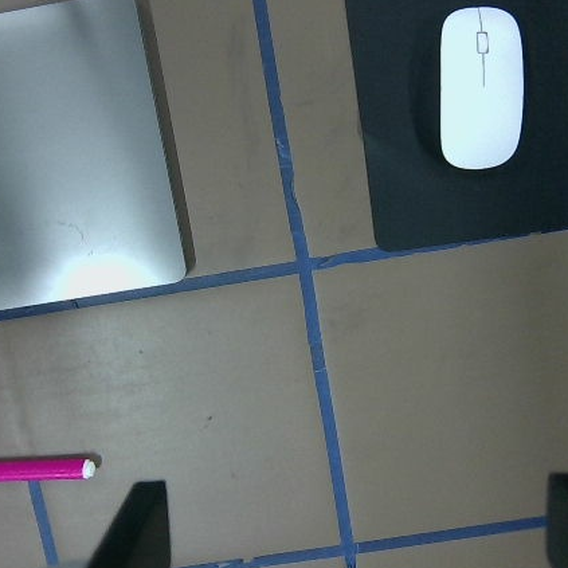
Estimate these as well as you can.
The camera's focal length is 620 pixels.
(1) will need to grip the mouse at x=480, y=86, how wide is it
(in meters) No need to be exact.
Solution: 0.06 m or so.
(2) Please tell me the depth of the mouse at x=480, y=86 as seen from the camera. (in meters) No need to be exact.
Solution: Roughly 0.44 m.
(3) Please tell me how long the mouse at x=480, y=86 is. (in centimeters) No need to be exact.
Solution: Roughly 11 cm.
